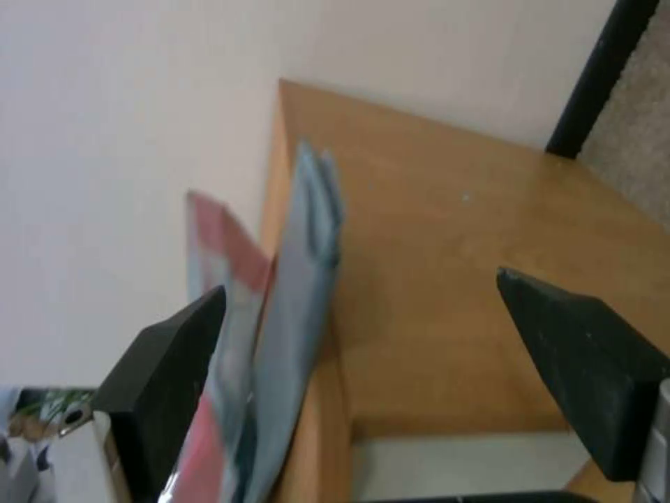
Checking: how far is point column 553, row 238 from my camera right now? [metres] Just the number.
0.294
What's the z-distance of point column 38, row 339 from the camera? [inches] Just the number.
18.1
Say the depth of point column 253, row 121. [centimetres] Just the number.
39.5
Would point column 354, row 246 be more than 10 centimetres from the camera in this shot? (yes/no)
Yes
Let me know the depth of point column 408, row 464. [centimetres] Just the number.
15.3
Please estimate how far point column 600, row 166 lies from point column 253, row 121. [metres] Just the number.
0.479
